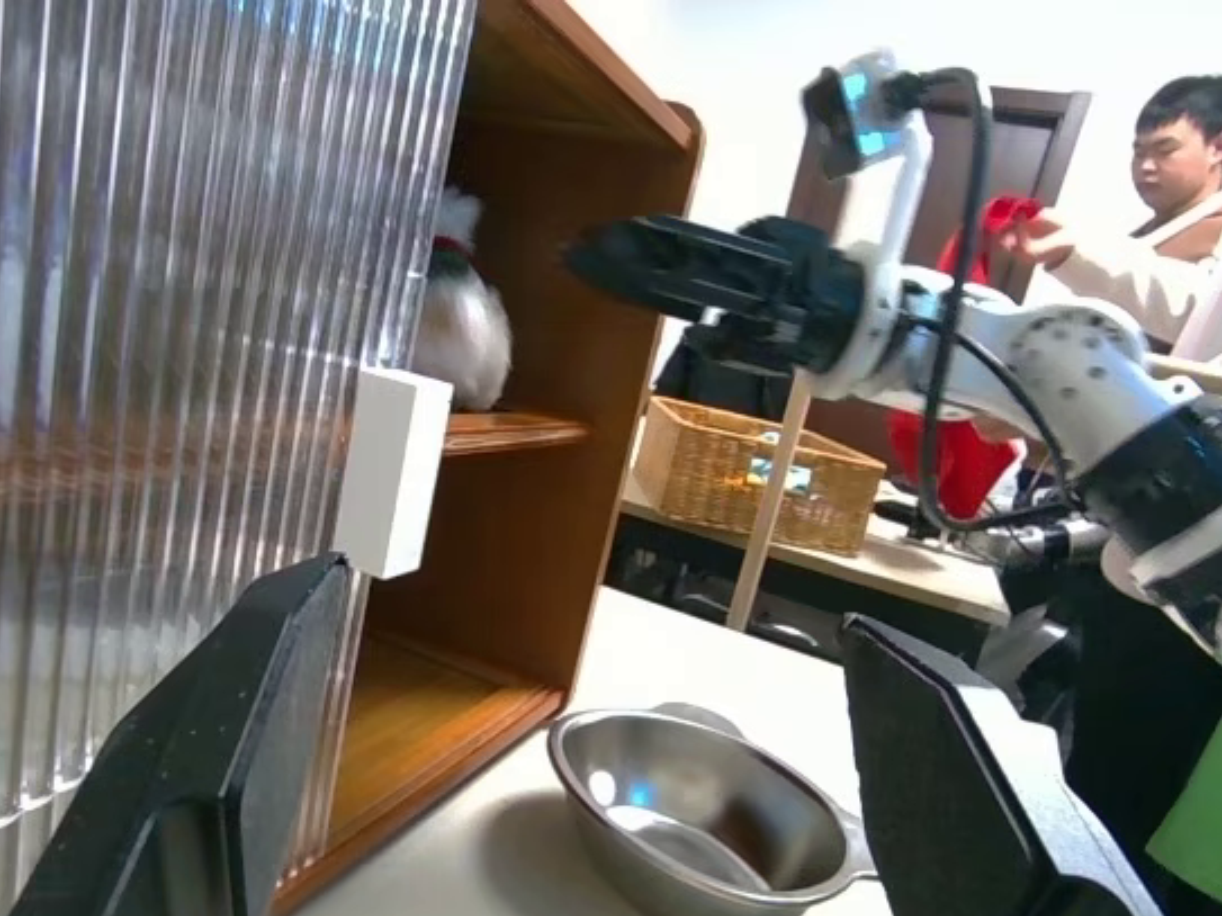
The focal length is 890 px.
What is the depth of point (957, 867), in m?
0.08
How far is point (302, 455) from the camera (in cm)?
24.9
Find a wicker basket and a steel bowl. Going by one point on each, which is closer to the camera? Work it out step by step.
Wicker basket: pixel (698, 473), depth: about 113.3 cm
Steel bowl: pixel (703, 827), depth: about 44.1 cm
Comparison: 44.1 < 113.3
Answer: steel bowl
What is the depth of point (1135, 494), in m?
0.35
